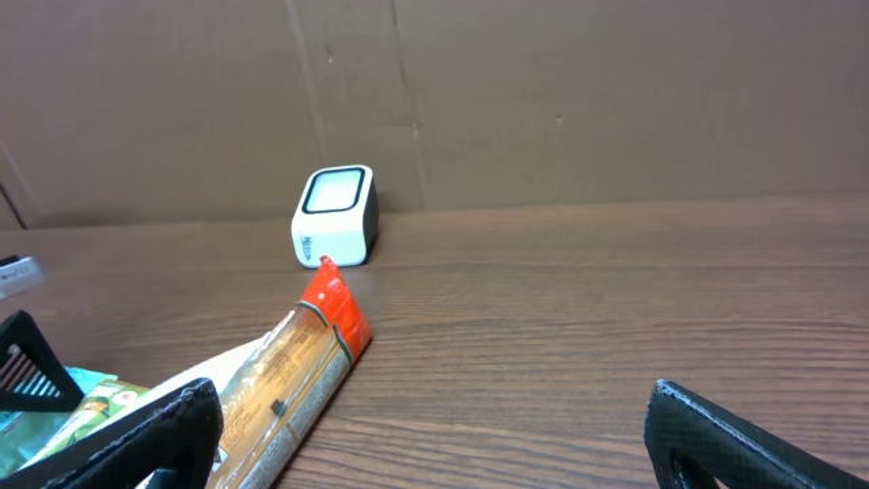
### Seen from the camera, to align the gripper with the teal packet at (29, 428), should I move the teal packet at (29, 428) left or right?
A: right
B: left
A

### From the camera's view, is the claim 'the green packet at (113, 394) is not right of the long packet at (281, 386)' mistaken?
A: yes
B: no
B

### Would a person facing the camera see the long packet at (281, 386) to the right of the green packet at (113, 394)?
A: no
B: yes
A

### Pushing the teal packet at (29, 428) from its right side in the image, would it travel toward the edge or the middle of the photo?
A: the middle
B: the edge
B

